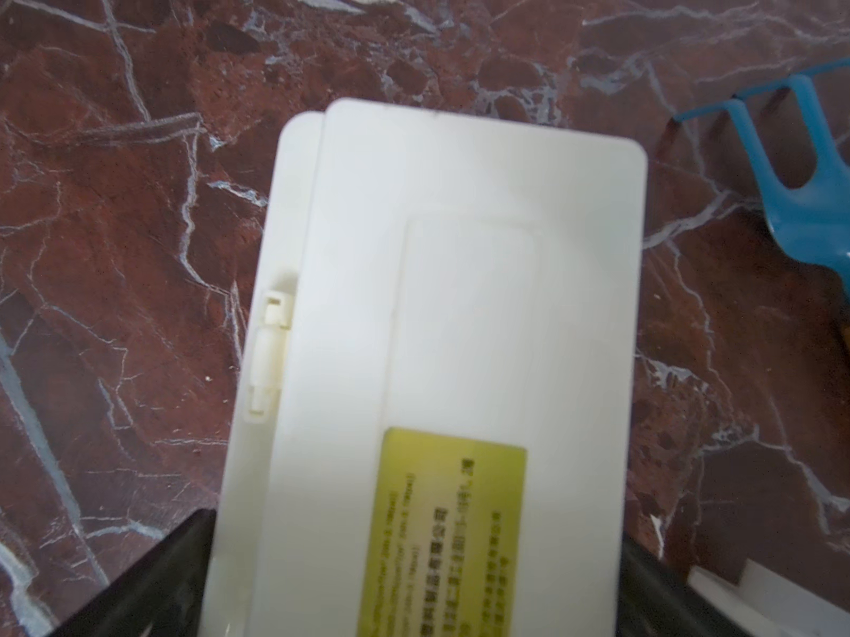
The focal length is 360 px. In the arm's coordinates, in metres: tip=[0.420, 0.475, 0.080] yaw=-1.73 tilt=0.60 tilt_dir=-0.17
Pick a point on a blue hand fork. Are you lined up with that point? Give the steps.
Blue hand fork: pixel (808, 234)
Where the gripper would land if lowered straight down: (397, 524)
Gap right in the image: about 0.179 m
Gap up in the image: about 0.095 m
Image right, in the arm's axes = (cos(yaw), sin(yaw)) = (cos(-1.73), sin(-1.73)) = (-0.159, -0.987)
Image up, in the arm's axes = (-sin(yaw), cos(yaw)) = (0.987, -0.159)
Move = gap right * image right + gap up * image up = 0.179 * (-0.159, -0.987) + 0.095 * (0.987, -0.159) = (0.065, -0.192) m
Goal = tip + move = (0.420, 0.475) + (0.065, -0.192) = (0.485, 0.283) m
Distance to move = sqrt(0.065^2 + (-0.192)^2) = 0.203 m
Lined up (within 0.02 m)? 0.203 >= 0.02, so no
